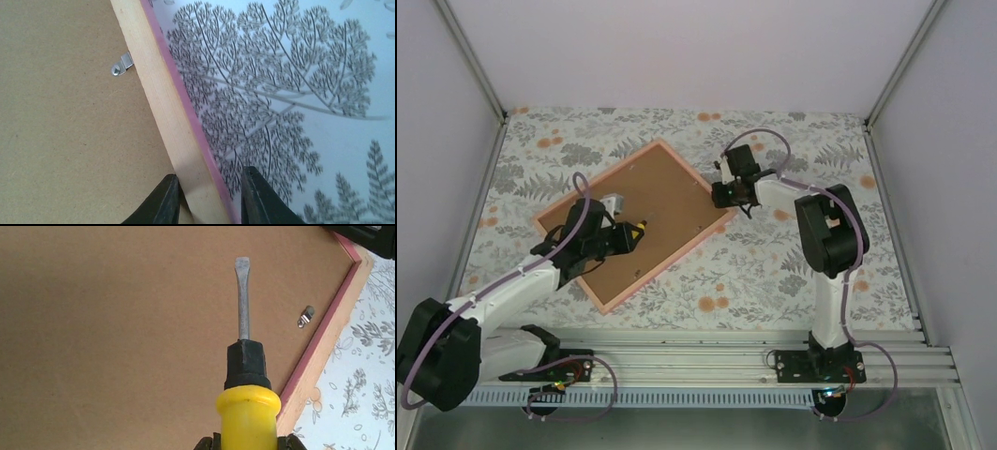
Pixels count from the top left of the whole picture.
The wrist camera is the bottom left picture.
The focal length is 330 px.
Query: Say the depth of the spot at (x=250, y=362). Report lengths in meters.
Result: approximately 0.097 m
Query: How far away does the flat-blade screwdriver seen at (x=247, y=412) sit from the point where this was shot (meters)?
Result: approximately 0.086 m
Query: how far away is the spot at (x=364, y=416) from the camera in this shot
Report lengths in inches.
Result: approximately 10.9 in
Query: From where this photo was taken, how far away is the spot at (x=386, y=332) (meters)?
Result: approximately 0.321 m
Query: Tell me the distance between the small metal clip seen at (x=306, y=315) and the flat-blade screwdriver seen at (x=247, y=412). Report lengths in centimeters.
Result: approximately 19.5 cm
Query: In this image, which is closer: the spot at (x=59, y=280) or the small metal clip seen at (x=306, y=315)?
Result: the spot at (x=59, y=280)
